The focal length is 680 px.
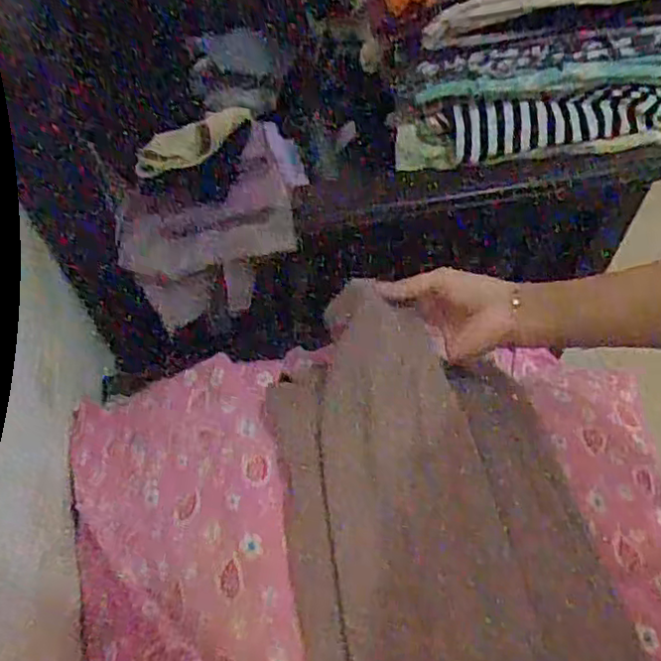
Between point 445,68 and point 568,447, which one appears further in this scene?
point 445,68

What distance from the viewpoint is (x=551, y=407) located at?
0.560 m

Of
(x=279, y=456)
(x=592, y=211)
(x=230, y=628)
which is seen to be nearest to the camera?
(x=230, y=628)

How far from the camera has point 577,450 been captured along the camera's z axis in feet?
1.756

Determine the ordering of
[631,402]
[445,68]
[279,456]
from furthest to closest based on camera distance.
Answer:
[445,68], [631,402], [279,456]

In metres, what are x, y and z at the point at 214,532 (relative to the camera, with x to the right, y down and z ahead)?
(-0.084, 0.147, 0.493)

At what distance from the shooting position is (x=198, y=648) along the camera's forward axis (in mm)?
458

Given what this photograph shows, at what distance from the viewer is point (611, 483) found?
0.525 metres

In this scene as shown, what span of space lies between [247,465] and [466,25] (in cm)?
44.2

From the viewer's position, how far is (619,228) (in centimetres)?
79.3

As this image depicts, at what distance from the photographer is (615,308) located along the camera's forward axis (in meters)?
0.494

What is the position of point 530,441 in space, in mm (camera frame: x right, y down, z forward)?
(156, 86, 528)

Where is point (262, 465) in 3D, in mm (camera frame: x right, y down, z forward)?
(-51, 101, 506)

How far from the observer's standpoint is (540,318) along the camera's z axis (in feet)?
1.651

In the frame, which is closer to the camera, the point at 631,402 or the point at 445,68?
the point at 631,402

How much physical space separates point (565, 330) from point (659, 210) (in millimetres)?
367

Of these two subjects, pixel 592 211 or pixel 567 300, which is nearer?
pixel 567 300

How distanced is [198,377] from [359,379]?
16.2cm

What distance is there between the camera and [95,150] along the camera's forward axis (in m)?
0.647

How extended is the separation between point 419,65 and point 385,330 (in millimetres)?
295

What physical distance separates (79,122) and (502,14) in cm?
40.5

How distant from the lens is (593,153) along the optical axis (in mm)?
721

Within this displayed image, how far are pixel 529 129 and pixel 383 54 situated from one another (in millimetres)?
180
